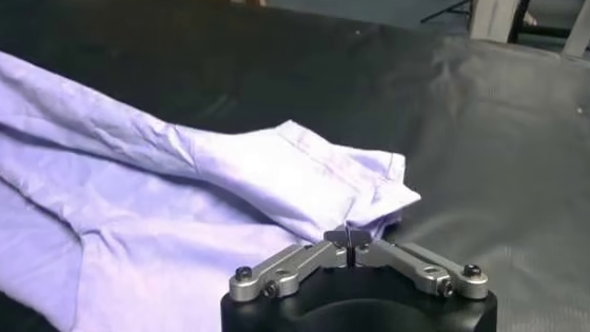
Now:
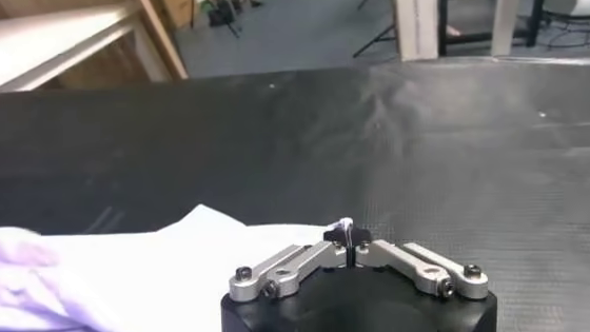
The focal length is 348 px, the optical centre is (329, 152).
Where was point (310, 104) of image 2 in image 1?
[387, 57]
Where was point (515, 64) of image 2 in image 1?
[573, 65]
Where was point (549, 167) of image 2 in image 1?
[570, 151]
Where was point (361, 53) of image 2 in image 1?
[430, 20]
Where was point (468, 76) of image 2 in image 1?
[529, 65]
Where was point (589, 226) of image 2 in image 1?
[583, 197]
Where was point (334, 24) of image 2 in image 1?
out of view
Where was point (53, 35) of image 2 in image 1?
out of view
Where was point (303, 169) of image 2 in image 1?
[374, 105]
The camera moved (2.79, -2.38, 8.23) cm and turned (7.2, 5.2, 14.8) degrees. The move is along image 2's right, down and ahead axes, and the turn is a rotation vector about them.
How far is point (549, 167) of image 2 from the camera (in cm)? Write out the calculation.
In image 1: (570, 151)
Lens distortion: small
Without the rotation = (570, 151) rotated by (-7.2, -5.2, -14.8) degrees = (523, 139)
Shift in y = 139 - 167 = -28 px
Pixels from centre = 139 - 152 = -13 px
Depth = (focal length × move down - pixels from centre × move ahead) / shift = (348 × (-2.38) - (-13) × 8.23) / (-28) = (-828.24 - (-106.99)) / (-28) = -721.25 / (-28) = 25.8 cm
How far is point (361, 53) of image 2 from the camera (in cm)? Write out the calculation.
In image 1: (430, 20)
Lens distortion: small
Without the rotation = (430, 20) rotated by (-7.2, -5.2, -14.8) degrees = (364, 53)
Shift in x = 364 - 361 = 3 px, too small to triangulate
Depth ≈ 233.6 cm
